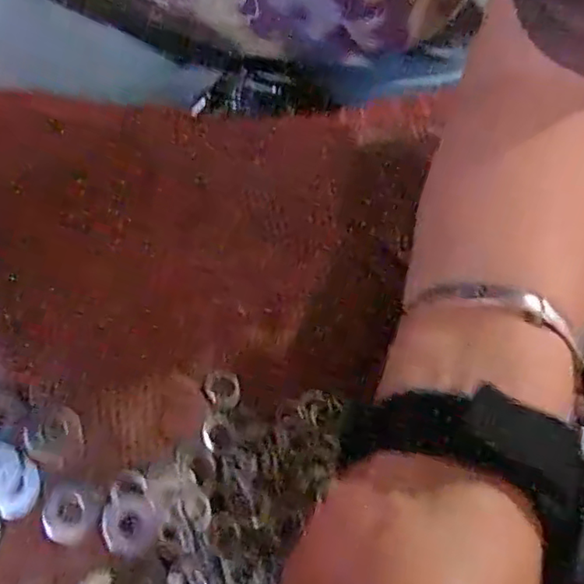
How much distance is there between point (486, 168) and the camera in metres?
0.230

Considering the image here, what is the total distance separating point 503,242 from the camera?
0.707ft

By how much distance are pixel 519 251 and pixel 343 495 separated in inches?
4.21

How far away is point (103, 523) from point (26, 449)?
4.2 cm

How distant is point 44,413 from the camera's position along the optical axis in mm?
244

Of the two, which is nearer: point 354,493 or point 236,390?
point 354,493

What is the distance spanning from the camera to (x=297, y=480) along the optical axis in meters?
0.235

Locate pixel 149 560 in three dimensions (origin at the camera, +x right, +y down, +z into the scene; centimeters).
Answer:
(-5.4, 10.2, 23.1)

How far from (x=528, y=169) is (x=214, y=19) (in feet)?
0.534

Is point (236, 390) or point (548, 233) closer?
point (548, 233)

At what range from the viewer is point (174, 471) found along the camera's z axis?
242 mm

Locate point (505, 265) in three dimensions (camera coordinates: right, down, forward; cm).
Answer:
(7.4, -0.9, 21.1)

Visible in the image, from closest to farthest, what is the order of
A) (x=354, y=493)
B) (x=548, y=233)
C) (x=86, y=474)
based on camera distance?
1. (x=354, y=493)
2. (x=548, y=233)
3. (x=86, y=474)

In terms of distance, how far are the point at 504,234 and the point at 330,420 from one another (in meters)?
0.098

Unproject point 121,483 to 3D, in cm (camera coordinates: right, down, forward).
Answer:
(-6.8, 7.6, 24.0)

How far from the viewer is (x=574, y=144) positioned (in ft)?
0.765

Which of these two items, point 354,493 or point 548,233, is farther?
point 548,233

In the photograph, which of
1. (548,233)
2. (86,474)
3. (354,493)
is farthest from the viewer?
(86,474)

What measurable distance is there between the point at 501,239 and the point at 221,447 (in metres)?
0.134

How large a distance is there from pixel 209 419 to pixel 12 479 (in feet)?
0.259

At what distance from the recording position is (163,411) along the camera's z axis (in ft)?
0.819

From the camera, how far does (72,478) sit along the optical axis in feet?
0.785

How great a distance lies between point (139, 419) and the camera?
24.7 cm
